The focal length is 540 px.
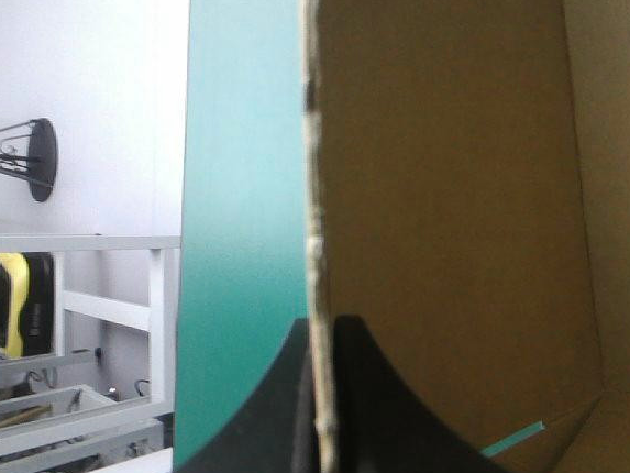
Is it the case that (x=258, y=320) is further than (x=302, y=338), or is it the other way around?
(x=258, y=320)

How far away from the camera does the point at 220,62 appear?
1.767 ft

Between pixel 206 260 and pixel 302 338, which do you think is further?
pixel 206 260

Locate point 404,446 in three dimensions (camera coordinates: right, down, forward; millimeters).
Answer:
(11, 27, 71)

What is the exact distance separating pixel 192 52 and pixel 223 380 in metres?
0.342

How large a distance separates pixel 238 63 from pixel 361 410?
481 millimetres

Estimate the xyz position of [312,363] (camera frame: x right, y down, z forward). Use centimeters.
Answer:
(0.0, 2.2, 9.6)

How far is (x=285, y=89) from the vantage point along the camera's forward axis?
462 millimetres

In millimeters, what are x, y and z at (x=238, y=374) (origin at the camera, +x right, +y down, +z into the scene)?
(-71, 128, 514)

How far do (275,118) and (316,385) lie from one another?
404 millimetres

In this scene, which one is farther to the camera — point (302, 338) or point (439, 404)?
point (439, 404)

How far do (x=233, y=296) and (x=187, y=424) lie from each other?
16.5 cm

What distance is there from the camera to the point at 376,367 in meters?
0.093

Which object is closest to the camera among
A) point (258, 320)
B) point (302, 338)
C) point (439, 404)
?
point (302, 338)

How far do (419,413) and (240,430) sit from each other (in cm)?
2.6

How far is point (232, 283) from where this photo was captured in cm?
52.1

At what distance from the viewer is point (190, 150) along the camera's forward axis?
58.2 cm

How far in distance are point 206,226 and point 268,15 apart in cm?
21.3

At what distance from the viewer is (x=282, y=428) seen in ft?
0.251

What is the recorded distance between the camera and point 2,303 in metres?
2.530

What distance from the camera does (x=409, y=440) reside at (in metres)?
0.073

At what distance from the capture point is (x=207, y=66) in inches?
21.92

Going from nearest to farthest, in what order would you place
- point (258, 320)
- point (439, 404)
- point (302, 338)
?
point (302, 338), point (439, 404), point (258, 320)
